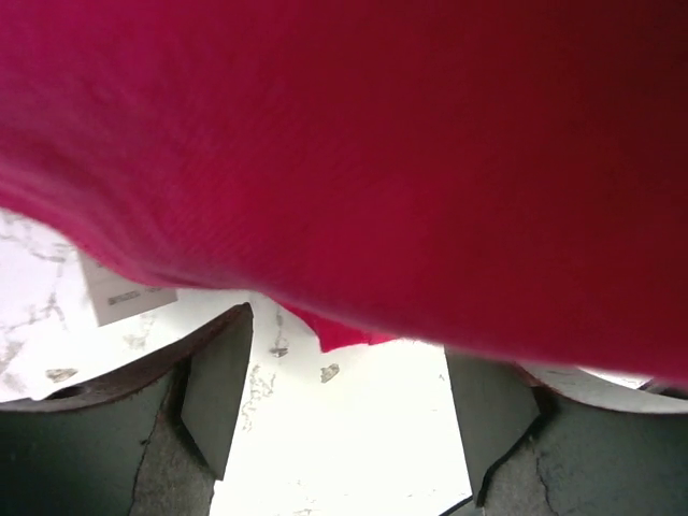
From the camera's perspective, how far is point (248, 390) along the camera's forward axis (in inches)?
7.06

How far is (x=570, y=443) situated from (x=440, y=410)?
0.500 feet

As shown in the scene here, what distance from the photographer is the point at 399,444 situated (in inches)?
8.43

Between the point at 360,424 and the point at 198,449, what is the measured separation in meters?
0.119

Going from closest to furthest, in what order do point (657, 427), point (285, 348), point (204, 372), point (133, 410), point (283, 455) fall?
1. point (657, 427)
2. point (133, 410)
3. point (204, 372)
4. point (285, 348)
5. point (283, 455)

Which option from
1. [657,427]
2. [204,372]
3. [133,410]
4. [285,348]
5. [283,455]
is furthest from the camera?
[283,455]

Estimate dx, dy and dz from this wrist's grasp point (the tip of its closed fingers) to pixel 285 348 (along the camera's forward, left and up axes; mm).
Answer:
(23, 25, -18)

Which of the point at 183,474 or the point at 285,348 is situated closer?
the point at 183,474

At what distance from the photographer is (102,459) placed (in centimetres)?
6.0

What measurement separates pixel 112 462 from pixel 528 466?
71 millimetres

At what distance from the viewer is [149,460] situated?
0.073m

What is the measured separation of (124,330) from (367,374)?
0.328ft

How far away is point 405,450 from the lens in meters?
0.218

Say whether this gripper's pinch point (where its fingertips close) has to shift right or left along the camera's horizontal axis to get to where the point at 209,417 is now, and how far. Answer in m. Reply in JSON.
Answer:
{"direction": "left", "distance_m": 0.033}

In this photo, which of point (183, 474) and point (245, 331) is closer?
point (183, 474)

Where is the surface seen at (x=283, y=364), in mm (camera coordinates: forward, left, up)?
(176, 28, -44)

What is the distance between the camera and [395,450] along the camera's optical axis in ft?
0.708

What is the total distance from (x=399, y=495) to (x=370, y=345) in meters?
0.112

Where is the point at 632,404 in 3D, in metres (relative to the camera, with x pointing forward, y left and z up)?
(0.062, -0.042, -0.022)

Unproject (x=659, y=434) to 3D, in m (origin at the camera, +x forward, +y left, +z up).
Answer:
(0.046, -0.034, -0.020)

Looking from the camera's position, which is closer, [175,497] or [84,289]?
[175,497]

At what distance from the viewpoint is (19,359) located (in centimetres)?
15.3

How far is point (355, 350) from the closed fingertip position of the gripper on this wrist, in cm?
3.7

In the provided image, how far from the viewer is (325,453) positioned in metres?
0.207

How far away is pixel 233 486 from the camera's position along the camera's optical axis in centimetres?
20.6

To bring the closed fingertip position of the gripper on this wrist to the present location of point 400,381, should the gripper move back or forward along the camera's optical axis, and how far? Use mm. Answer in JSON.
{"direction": "forward", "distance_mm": 44}

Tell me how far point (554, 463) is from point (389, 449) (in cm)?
16.1
